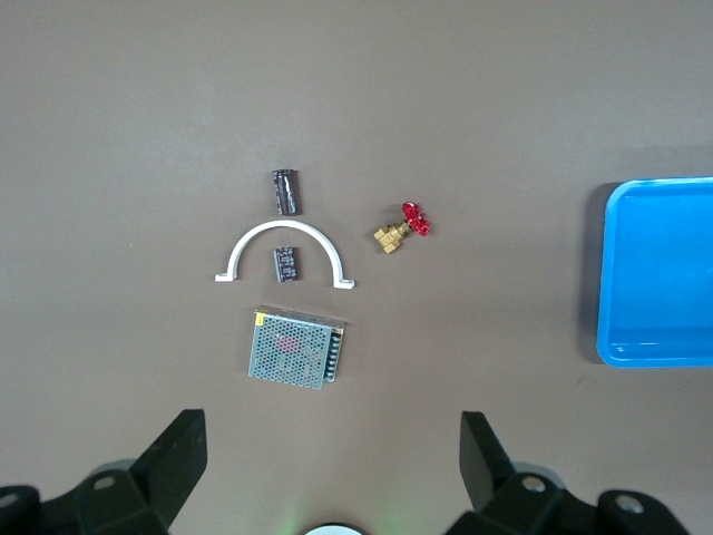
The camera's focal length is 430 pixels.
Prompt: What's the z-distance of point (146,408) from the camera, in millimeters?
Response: 690 mm.

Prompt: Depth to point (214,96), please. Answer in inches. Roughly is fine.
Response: 24 in.

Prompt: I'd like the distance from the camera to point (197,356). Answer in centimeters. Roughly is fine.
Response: 67 cm.

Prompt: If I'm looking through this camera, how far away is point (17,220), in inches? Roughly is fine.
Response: 25 in.

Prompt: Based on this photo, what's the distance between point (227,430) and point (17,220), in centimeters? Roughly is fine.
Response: 45 cm.

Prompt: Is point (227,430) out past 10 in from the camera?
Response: Yes.

